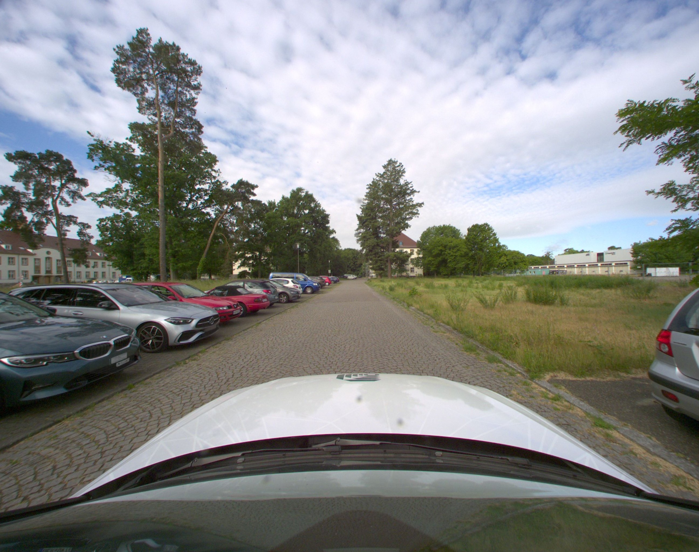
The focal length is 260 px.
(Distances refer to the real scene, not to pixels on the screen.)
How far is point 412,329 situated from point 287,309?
7.46 meters

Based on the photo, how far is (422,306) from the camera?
1115cm

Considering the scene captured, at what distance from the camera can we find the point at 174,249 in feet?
144

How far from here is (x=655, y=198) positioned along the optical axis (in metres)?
7.08

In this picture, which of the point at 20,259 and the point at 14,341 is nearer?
the point at 14,341

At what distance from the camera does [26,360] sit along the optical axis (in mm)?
3004

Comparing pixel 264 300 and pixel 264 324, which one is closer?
pixel 264 324

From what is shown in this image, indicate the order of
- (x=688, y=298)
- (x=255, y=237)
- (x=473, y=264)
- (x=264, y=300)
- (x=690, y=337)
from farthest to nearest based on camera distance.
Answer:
(x=255, y=237)
(x=473, y=264)
(x=264, y=300)
(x=688, y=298)
(x=690, y=337)

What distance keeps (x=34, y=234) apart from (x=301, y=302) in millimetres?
51897

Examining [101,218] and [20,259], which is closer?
[101,218]

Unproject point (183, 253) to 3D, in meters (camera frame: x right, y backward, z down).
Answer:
(-28.55, -43.77, -3.52)

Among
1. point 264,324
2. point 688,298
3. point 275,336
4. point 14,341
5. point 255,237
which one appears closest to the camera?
point 688,298

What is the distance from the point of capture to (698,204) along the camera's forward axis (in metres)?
6.43

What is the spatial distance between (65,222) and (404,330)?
6169 cm

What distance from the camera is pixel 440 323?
26.7ft

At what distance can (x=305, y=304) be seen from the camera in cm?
1474

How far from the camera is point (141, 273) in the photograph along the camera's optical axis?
6140cm

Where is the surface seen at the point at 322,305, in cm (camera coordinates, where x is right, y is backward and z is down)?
(-172, -1409, 163)

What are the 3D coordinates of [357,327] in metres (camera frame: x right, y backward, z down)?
(0.11, -7.70, 1.52)

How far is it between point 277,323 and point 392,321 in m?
3.89

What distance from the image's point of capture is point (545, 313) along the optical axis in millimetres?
8966

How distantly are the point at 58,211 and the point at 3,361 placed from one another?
2295 inches

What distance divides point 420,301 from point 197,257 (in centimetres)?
4576
